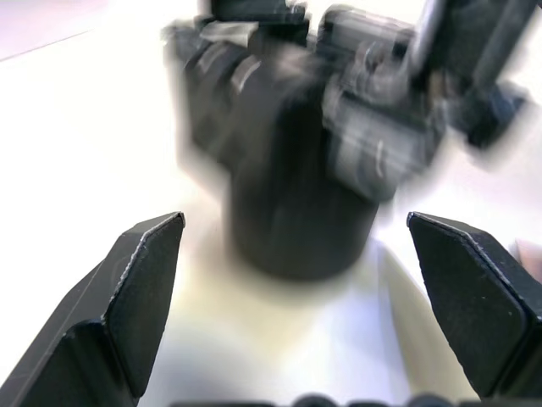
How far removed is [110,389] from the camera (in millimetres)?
61

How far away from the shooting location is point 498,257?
0.221 ft

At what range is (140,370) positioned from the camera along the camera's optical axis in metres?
0.068

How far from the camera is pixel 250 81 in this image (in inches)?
2.78

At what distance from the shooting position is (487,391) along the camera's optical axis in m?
0.066

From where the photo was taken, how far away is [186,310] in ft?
0.311

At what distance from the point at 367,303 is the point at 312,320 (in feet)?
0.060

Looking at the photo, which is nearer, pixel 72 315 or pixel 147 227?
pixel 72 315

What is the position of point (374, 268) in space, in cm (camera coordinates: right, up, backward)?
(3.4, -2.2, -11.1)

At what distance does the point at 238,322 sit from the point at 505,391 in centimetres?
6.3

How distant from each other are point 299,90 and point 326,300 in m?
0.065

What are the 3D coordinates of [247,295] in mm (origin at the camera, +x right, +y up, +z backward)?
(-7, -28, -101)

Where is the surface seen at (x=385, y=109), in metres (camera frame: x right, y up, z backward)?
(0.022, 0.018, -0.065)

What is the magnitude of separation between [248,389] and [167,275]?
0.035 meters

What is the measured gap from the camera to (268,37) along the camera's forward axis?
0.270 ft

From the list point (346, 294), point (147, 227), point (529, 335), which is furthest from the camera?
point (346, 294)

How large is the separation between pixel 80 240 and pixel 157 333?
0.056 metres

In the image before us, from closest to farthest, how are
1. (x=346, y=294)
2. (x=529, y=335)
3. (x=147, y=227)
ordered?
(x=529, y=335)
(x=147, y=227)
(x=346, y=294)

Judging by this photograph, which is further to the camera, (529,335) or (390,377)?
(390,377)

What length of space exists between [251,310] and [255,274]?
1.3 cm

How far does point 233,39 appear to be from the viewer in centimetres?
8.1

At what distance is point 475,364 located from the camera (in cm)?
6.9

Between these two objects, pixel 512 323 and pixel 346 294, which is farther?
pixel 346 294
